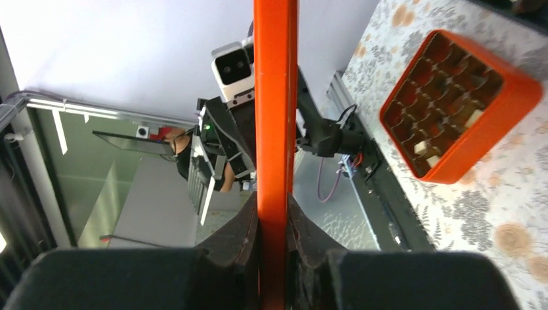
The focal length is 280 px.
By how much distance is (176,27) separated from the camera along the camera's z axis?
0.759 metres

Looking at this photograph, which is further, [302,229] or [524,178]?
[524,178]

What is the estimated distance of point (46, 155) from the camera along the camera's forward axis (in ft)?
9.501

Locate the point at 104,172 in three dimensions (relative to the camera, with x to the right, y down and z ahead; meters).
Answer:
(-1.886, 0.197, 3.147)

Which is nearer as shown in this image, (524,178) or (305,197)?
(524,178)

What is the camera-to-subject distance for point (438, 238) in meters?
0.454

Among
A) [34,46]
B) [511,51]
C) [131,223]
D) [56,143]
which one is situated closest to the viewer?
[511,51]

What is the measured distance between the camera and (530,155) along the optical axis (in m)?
0.344

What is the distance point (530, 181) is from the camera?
34.0 centimetres

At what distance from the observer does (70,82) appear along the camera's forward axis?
33.05 inches

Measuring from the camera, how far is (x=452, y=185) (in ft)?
1.454

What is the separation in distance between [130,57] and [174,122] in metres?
0.240

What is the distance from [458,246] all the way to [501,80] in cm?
24.2

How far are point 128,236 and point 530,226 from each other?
2.479 metres

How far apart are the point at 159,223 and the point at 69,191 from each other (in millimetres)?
1659

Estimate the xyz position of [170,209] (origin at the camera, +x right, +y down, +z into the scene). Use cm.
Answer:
(-90.3, 47.8, 248.3)

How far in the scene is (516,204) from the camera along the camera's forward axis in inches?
13.88

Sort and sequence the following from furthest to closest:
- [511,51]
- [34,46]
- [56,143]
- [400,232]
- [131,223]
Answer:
1. [56,143]
2. [131,223]
3. [34,46]
4. [400,232]
5. [511,51]

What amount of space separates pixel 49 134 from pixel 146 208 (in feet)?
4.327

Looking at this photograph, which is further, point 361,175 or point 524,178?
point 361,175

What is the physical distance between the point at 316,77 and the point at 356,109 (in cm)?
22.0

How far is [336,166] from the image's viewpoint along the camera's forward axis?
0.812 metres

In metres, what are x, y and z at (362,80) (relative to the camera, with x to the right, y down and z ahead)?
(0.233, -0.195, 0.745)
